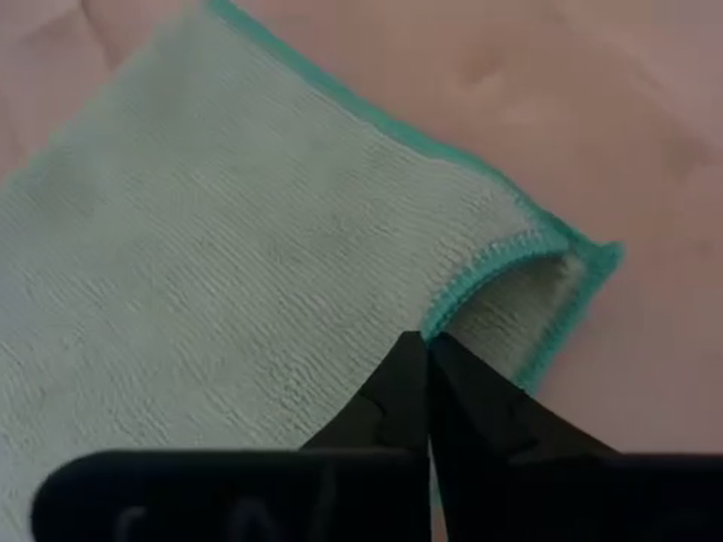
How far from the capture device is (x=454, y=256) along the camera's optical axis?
131mm

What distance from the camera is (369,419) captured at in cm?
6.5

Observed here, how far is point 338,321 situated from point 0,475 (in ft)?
0.36

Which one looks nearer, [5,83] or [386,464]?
[386,464]

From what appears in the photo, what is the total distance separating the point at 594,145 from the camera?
14.5 cm

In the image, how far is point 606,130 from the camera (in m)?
0.15

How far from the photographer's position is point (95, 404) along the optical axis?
0.15 metres

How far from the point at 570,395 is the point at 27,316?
171 millimetres

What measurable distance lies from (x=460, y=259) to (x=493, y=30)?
94 mm

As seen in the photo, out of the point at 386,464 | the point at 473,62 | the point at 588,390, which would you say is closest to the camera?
the point at 386,464

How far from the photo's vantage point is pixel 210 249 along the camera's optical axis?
0.16m

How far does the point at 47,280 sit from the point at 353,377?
0.374 ft

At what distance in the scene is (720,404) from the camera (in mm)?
111

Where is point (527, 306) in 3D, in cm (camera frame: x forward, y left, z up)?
(12.8, -4.5, -1.0)

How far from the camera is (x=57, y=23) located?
0.23 meters

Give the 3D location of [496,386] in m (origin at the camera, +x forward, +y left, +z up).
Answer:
(0.076, -0.021, -0.018)
